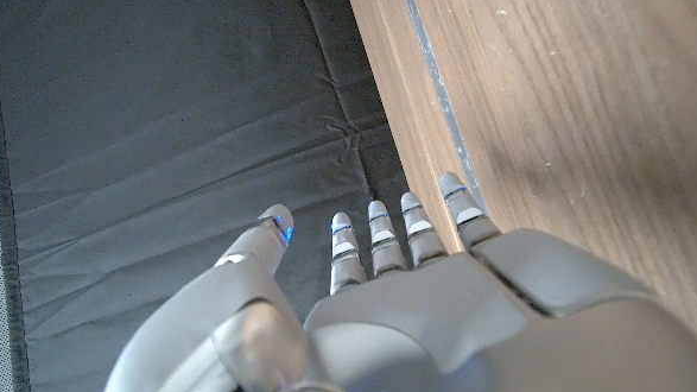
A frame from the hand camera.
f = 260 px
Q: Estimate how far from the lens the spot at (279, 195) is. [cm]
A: 54.6 centimeters
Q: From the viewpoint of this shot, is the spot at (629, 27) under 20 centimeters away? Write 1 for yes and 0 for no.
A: 1
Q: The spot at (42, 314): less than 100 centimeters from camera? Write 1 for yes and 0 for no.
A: 1
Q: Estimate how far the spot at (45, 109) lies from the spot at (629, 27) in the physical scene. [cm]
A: 94.8 centimeters
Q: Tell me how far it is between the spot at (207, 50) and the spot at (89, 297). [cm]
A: 53.7 centimeters
